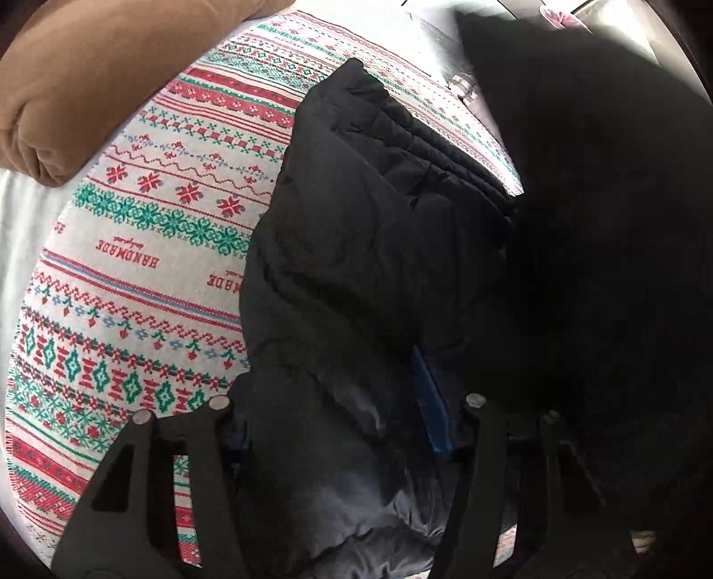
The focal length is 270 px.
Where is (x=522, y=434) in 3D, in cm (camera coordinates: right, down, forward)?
(5.1, 4.3, 6.0)

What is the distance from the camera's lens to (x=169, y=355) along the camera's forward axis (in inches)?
4.23

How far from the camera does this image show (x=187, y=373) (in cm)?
11.0

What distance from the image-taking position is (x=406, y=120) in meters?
0.196

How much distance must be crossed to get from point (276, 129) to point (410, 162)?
0.348ft

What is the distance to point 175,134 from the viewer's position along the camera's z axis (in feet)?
0.445

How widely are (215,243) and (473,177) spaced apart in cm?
21.9

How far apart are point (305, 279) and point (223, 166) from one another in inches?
3.83

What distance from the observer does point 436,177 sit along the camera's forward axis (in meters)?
0.198

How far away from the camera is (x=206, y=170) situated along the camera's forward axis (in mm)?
142

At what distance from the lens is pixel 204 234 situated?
0.133 m

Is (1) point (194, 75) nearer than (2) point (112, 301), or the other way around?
(2) point (112, 301)

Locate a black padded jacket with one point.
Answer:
[357,250]

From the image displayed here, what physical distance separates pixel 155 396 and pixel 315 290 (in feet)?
0.310

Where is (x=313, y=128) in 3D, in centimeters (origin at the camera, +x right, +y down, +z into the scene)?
(-2.2, -9.9, 15.0)

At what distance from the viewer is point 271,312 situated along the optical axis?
11.7cm

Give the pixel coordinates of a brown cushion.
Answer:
(89,80)

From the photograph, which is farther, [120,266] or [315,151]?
[315,151]
